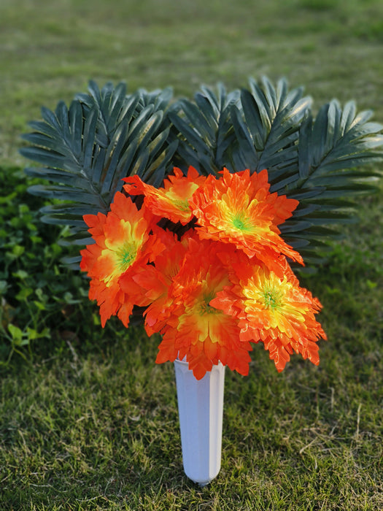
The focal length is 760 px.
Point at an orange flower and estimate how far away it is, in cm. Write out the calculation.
Pixel: (201, 317)
Edge pixels: (191, 238), (204, 374)
Apparent size = √((204 − 191)² + (374 − 238)²) = 137 px
Physical size ≈ 18.3 cm
Distance = focal length × physical size / apparent size = 760 × 18.3 / 137 = 101.5 cm
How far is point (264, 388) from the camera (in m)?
1.52
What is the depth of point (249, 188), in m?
1.08
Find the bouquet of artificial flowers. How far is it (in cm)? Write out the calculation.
Pixel: (203, 270)
Edge pixels: (85, 215), (324, 336)
Apparent size = √((324 − 85)² + (336 − 215)²) = 268 px
Physical size ≈ 36.3 cm
Distance = focal length × physical size / apparent size = 760 × 36.3 / 268 = 102.9 cm
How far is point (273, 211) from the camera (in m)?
1.07
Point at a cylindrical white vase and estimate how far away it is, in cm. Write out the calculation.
Pixel: (200, 421)
Edge pixels: (186, 363), (203, 485)
Apparent size = √((203 − 186)² + (485 − 363)²) = 123 px
Physical size ≈ 20.0 cm
Distance = focal length × physical size / apparent size = 760 × 20.0 / 123 = 123.6 cm
